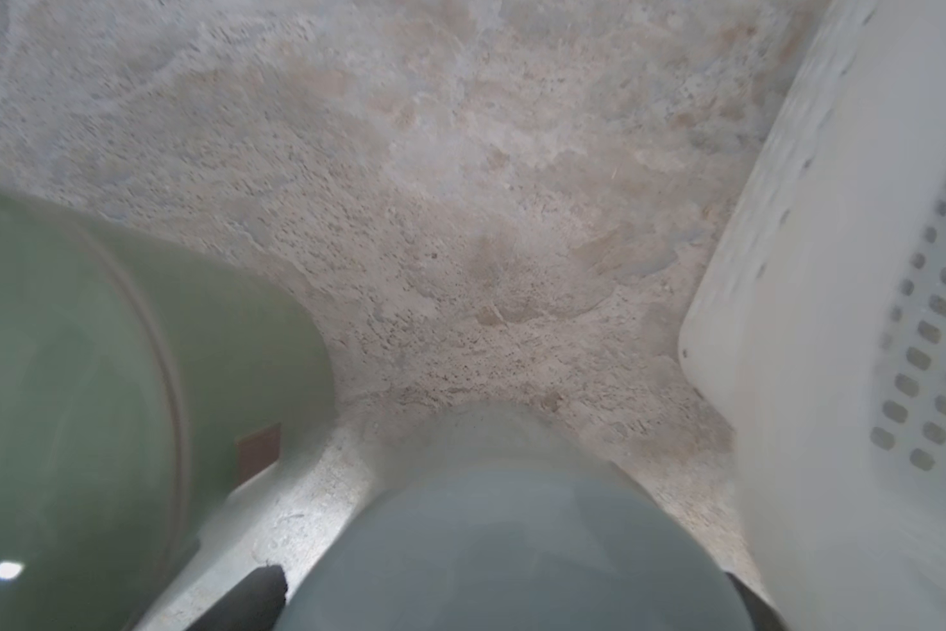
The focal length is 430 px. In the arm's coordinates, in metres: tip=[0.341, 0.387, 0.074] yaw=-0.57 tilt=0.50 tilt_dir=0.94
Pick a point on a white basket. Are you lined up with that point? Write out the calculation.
White basket: at (921, 406)
Where the gripper would land: (488, 500)
Error right in the picture ≈ 0.150 m
Error up in the picture ≈ 0.032 m
Picture right, in the arm's axes = (cos(yaw), sin(yaw)) = (cos(-0.57), sin(-0.57)) = (0.842, -0.540)
Picture up, in the arm's axes = (-sin(yaw), cos(yaw)) = (0.540, 0.842)
Move = error right × picture right + error up × picture up = 0.150 × (0.842, -0.540) + 0.032 × (0.540, 0.842) = (0.144, -0.054) m
New position = tip + move = (0.341, 0.387) + (0.144, -0.054) = (0.485, 0.333) m
Length of the move = √(0.144² + (-0.054)²) = 0.154 m
Lined up (within 0.02 m)? 0.154 ≥ 0.02, so no
